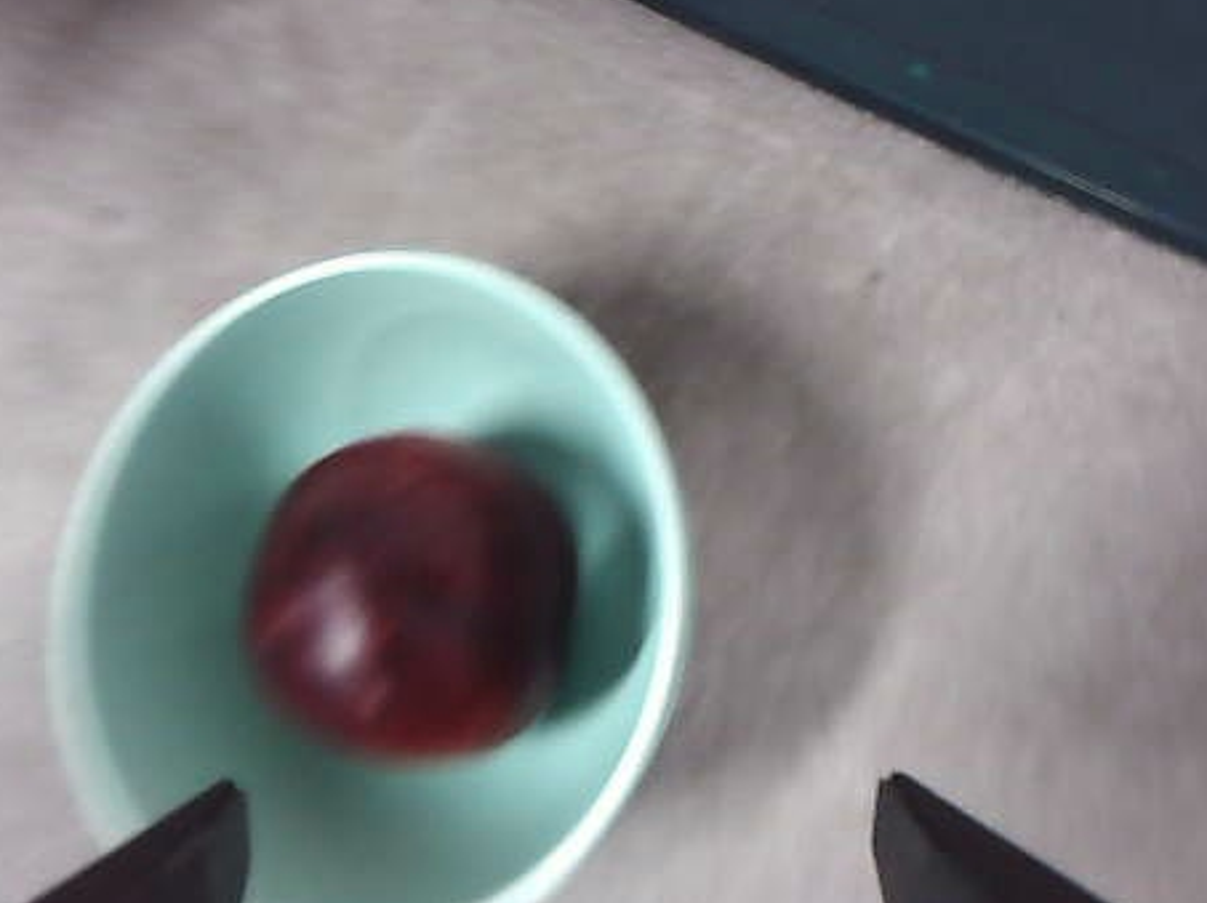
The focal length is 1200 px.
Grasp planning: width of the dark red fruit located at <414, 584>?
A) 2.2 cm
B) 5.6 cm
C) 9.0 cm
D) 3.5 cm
B) 5.6 cm
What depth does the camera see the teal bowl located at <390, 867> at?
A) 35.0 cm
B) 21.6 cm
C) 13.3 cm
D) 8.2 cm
B) 21.6 cm
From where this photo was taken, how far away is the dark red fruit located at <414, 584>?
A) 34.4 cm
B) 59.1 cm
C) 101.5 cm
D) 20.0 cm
D) 20.0 cm
